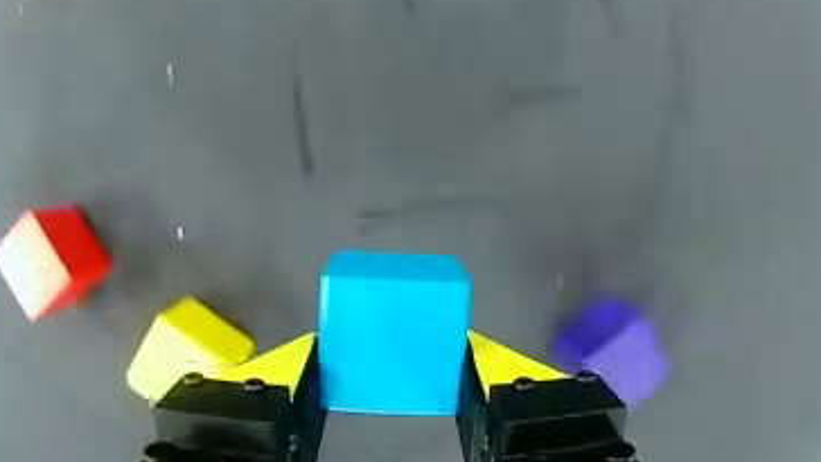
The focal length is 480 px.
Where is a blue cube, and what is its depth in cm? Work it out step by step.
Pixel: (395, 312)
Edge pixels: (318, 330), (464, 337)
Size in the image = √((464 − 318)² + (337 − 330)²) = 146 px
Physical size ≈ 2.7 cm
Distance = focal length × physical size / size in the image = 480 × 2.7 / 146 = 8.9 cm
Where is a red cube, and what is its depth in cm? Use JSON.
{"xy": [55, 260], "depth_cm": 12.7}
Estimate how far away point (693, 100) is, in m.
0.179
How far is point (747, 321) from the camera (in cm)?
17.8
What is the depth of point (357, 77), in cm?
16.8
